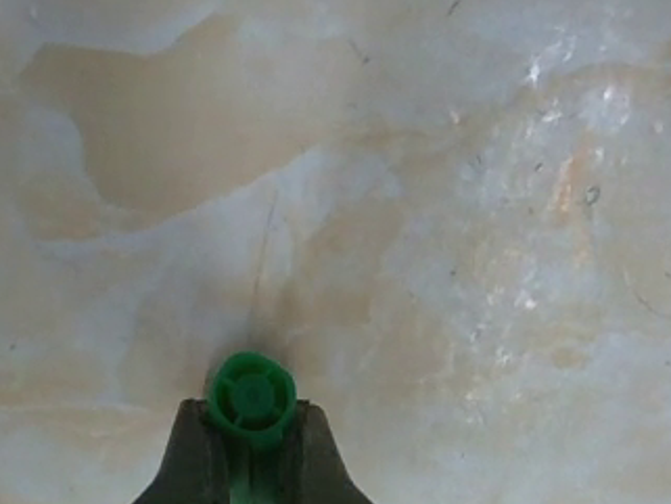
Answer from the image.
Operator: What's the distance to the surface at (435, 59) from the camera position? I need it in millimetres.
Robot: 139 millimetres.
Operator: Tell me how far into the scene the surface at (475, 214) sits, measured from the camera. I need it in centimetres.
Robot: 14.9 centimetres.
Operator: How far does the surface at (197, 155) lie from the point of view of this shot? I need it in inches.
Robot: 5.5 inches.
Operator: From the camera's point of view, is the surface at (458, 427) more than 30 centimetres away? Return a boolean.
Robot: False
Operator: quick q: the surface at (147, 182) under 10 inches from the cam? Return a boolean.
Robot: True
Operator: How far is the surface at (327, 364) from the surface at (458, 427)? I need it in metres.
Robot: 0.028 metres.
